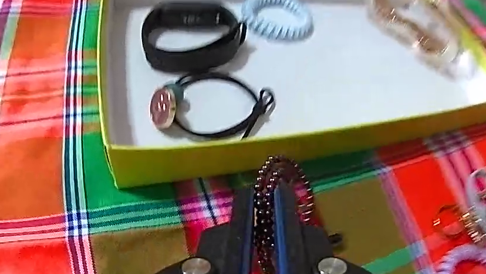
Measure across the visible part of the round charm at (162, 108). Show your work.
Actual size ~ 2.2 cm
Opposite edges: (160, 129), (166, 85)
Size in pixels = sqrt((166 - 160)**2 + (129 - 85)**2) = 44 px
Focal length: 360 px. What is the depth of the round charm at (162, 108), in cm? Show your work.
Distance = focal length * actual size / size in pixels = 360 * 2.2 / 44 = 18.0 cm
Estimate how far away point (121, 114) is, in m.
0.182
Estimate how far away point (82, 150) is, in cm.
16.3
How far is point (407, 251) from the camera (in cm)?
16.6
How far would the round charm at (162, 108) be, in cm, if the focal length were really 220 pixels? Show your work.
Distance = focal length * actual size / size in pixels = 220 * 2.2 / 44 = 11.0 cm
